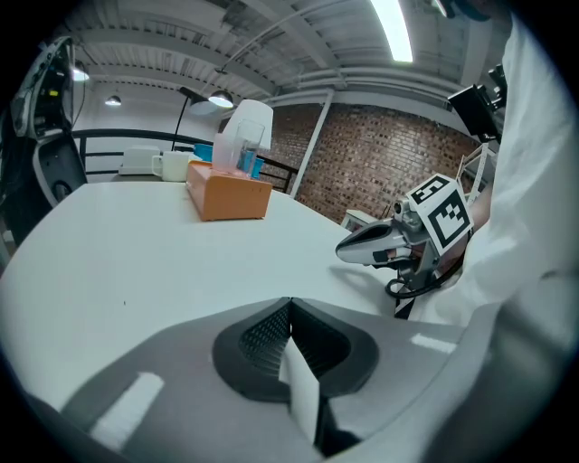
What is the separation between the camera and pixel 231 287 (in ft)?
0.432

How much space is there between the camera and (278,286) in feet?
0.512

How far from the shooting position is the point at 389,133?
143.7cm

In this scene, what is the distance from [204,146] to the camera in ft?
1.885

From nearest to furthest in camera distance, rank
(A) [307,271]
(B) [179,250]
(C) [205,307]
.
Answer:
(C) [205,307], (B) [179,250], (A) [307,271]

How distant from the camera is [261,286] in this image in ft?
0.484

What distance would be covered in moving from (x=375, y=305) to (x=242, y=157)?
38.0cm

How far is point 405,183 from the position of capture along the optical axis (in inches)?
56.09

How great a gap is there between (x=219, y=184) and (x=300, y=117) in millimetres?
3142

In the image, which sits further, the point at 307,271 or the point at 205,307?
the point at 307,271

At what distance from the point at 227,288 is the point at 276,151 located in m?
3.311

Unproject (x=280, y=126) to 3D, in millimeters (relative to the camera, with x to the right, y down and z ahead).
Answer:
(-225, -2439, 2735)

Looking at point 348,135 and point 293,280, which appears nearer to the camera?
point 293,280

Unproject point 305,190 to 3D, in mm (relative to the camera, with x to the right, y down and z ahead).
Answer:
(290, -743, 2461)

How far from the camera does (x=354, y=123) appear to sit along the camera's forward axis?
1.734m

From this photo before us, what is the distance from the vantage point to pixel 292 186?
8.567 feet

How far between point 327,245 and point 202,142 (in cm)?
164.5
